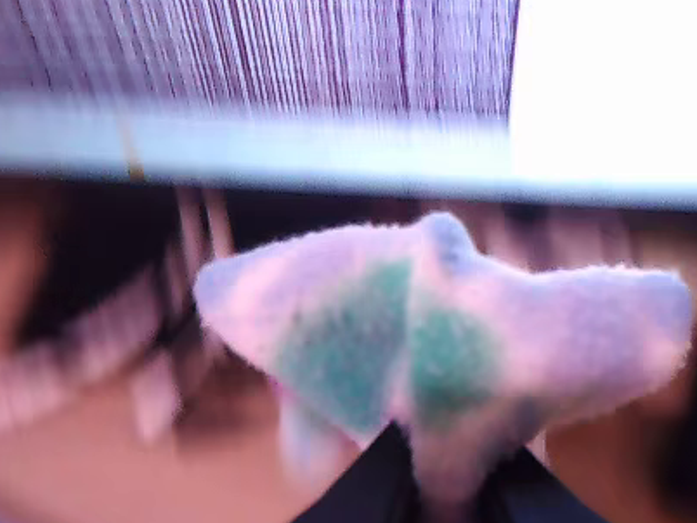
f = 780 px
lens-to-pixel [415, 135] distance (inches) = 12.5
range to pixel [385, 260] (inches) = 4.3
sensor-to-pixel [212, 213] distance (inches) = 18.4
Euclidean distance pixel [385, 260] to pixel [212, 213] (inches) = 14.5
